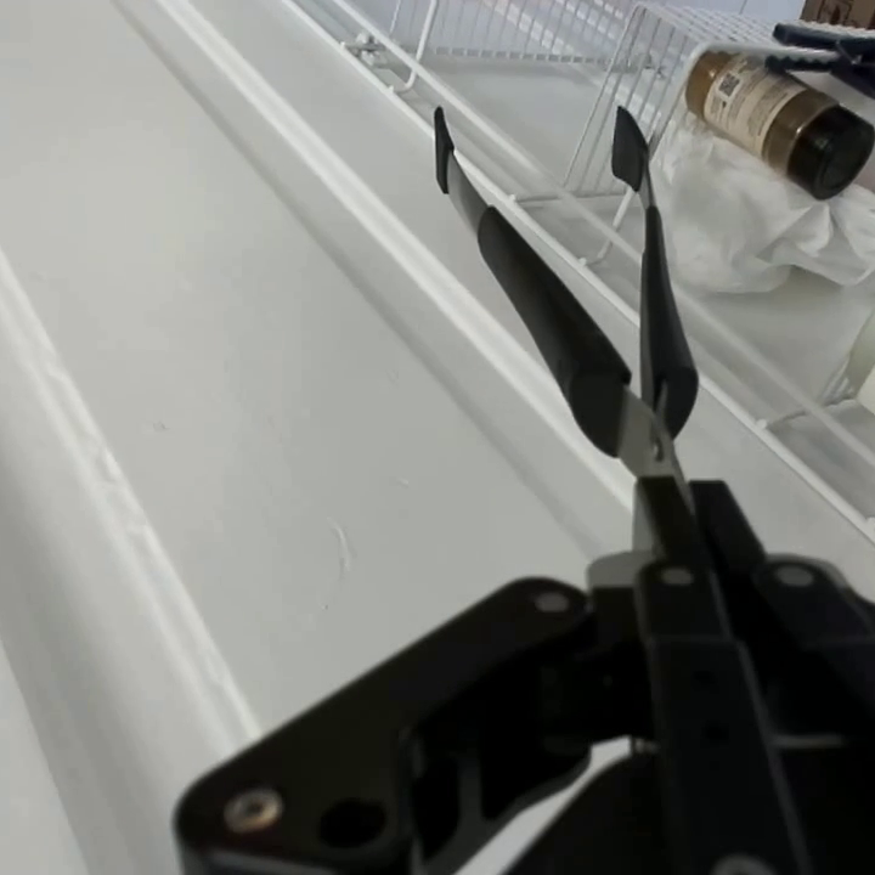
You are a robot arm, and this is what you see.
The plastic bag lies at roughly 0.47 m from the camera.
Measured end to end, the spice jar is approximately 0.11 m.
